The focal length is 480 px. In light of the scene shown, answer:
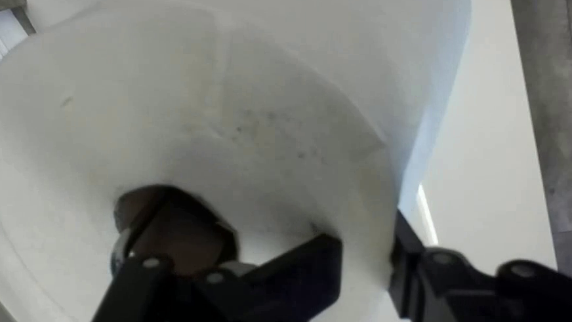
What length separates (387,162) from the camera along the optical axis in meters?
0.130

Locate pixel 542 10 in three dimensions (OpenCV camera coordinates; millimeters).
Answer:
(591, -346, 1147)

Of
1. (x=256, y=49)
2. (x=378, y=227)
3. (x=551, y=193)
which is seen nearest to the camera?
(x=256, y=49)

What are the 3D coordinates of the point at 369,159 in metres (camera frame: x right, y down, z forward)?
(0.022, 0.000, 0.129)

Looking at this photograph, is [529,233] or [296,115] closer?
[296,115]

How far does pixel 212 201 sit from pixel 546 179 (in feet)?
4.512

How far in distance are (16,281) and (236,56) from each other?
48.8 centimetres

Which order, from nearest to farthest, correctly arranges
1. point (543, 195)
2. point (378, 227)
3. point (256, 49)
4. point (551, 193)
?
point (256, 49) < point (378, 227) < point (543, 195) < point (551, 193)

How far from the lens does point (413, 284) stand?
14.1 cm

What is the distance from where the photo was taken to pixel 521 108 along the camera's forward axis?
432 millimetres

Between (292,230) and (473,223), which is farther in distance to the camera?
(473,223)

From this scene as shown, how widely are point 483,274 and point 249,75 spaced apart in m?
0.079

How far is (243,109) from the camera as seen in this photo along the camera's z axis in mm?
129

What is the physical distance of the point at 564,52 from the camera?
1177 millimetres

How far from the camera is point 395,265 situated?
15.5 cm

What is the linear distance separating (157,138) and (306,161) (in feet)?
0.148

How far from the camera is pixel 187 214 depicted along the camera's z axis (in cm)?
15.1

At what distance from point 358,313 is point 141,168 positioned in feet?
0.276

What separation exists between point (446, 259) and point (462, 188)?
37.1 centimetres

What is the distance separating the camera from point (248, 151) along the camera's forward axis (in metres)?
0.136

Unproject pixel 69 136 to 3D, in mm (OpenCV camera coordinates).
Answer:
(-69, -8, 151)

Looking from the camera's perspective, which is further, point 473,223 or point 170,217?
point 473,223

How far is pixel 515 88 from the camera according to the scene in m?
0.425
